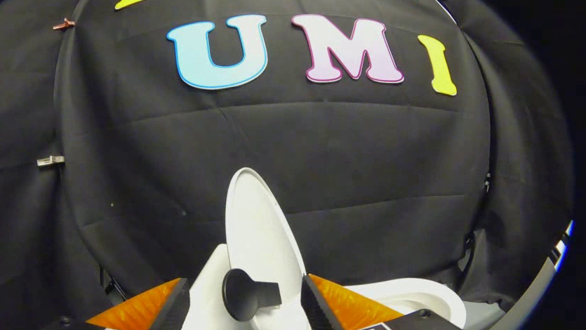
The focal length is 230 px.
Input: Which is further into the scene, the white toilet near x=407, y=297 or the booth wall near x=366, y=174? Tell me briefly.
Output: Probably the booth wall.
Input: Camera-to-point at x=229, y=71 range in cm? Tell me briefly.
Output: Estimated at 64.4 cm.
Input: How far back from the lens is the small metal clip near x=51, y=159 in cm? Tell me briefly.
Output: It's about 45.8 cm away.
